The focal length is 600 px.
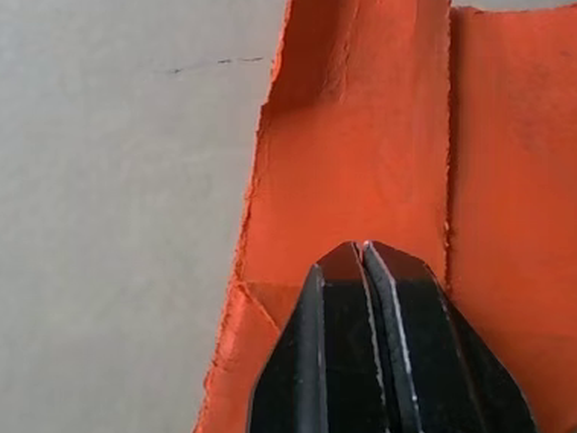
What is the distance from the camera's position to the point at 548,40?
0.129 m

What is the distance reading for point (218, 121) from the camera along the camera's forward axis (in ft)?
0.417

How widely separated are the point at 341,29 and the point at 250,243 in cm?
5.5

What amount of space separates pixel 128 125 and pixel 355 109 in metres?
0.048

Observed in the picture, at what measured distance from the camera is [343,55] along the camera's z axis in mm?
131

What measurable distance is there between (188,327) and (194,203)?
2.5cm

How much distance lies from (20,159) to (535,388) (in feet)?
0.350

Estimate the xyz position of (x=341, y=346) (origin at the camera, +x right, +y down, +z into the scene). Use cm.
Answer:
(0.6, 1.5, 6.8)

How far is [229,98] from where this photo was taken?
0.427 ft

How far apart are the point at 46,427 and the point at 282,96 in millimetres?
76

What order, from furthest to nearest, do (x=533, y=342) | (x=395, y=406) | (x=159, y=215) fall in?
(x=159, y=215) > (x=533, y=342) > (x=395, y=406)

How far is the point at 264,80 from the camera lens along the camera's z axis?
132 mm

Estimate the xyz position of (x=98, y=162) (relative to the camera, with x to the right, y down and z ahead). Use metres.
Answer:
(-0.038, -0.011, 0.124)

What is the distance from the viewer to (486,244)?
0.348 feet

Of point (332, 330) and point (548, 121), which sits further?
point (548, 121)

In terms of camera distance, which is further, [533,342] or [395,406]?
[533,342]

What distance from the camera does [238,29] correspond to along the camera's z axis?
0.141 metres

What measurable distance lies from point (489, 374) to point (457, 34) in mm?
88

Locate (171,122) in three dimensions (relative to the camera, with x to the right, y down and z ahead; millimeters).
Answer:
(-25, -20, 128)

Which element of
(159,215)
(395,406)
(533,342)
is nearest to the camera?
(395,406)

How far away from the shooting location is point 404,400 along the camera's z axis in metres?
0.061

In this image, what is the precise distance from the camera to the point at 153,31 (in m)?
0.143

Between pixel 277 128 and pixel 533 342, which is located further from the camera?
pixel 277 128
